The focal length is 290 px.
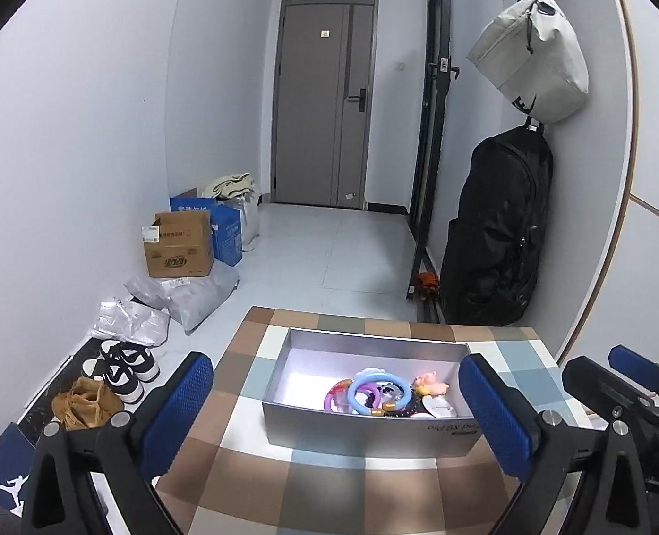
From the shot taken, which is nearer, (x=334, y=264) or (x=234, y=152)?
(x=334, y=264)

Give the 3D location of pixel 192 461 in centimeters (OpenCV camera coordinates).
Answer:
(-11.7, 16.2, 18.5)

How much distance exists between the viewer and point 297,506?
0.537 feet

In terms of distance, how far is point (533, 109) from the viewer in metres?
0.384

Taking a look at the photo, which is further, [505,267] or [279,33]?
[279,33]

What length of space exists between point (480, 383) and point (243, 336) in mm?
310

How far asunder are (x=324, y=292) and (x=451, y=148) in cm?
88.6

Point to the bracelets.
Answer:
[380, 393]

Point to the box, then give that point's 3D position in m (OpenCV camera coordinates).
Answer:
(363, 440), at (0.027, 0.135, 0.198)

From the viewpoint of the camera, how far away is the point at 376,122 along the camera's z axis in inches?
87.05

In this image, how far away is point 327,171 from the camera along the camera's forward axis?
2.440 metres

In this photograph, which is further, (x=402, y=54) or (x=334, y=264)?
(x=402, y=54)

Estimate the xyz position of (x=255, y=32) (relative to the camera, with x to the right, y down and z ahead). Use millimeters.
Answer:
(-575, -1820, 1653)

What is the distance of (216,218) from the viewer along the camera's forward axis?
1.213 metres

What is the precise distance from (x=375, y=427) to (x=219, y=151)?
1806mm

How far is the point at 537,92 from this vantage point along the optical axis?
346 mm

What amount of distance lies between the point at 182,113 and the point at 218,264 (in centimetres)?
76.9

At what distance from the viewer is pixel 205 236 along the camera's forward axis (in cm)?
104.0

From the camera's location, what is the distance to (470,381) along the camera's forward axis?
0.300 ft
